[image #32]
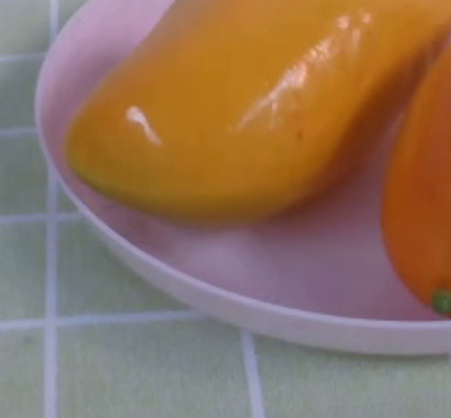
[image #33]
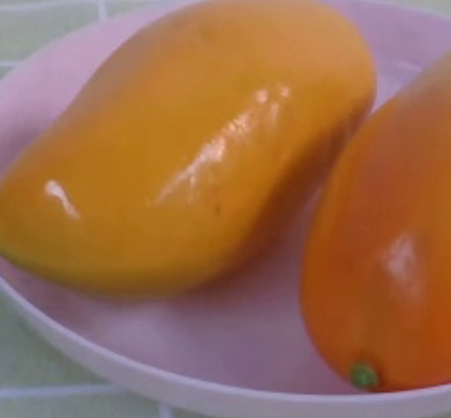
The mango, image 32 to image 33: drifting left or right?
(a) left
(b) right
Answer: a
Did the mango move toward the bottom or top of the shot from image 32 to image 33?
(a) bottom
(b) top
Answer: a
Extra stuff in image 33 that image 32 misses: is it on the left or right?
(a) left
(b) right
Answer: b
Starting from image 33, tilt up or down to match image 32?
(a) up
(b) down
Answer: b
